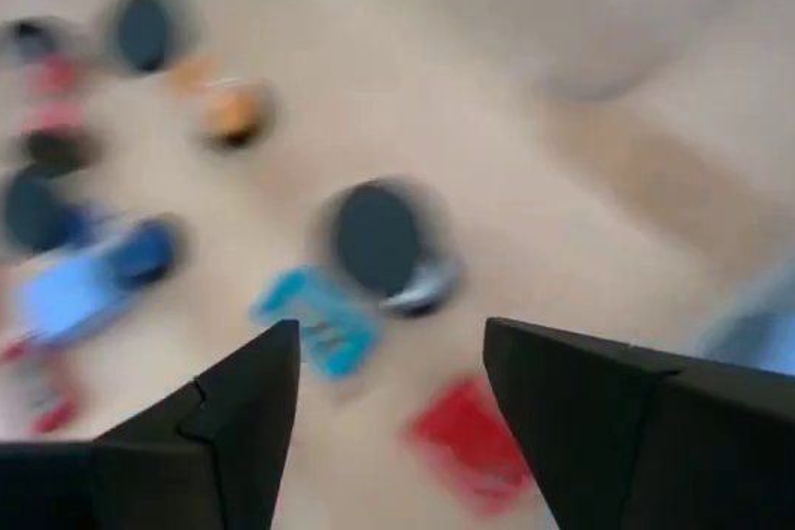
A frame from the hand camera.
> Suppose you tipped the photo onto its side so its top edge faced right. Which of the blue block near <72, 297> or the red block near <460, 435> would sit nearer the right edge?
The blue block.
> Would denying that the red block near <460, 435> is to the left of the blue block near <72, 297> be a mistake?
No.
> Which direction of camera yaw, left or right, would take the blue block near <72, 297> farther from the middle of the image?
Right.
